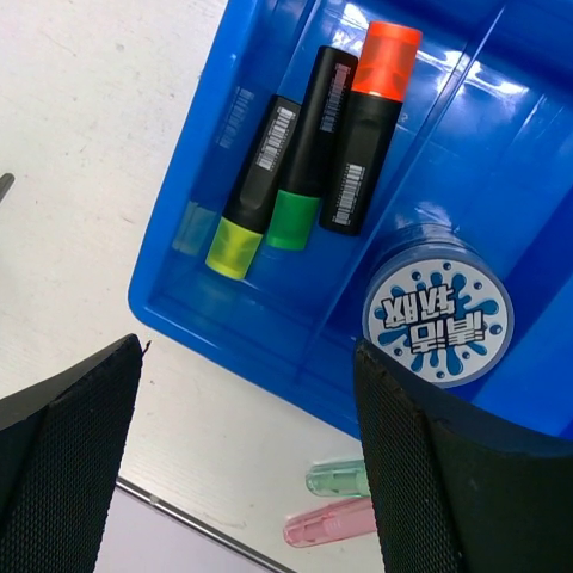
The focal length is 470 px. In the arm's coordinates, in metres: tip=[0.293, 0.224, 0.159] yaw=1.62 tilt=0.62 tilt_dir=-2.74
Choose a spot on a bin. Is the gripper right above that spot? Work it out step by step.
Bin: pixel (196, 313)
Going straight down, the gripper lands at: (311, 252)
Error right in the image ≈ -0.049 m
Error up in the image ≈ -0.022 m
Image right, in the arm's axes = (cos(yaw), sin(yaw)) = (cos(1.62), sin(1.62)) = (-0.049, 0.999)
Image up, in the arm's axes = (-sin(yaw), cos(yaw)) = (-0.999, -0.049)
Move = error right * image right + error up * image up = -0.049 * (-0.049, 0.999) + (-0.022) * (-0.999, -0.049) = (0.024, -0.048) m
New position = tip + move = (0.293, 0.224) + (0.024, -0.048) = (0.317, 0.176) m
Length of the move = sqrt(0.024^2 + (-0.048)^2) = 0.054 m
Lined up (within 0.02 m)? 0.054 >= 0.02, so no
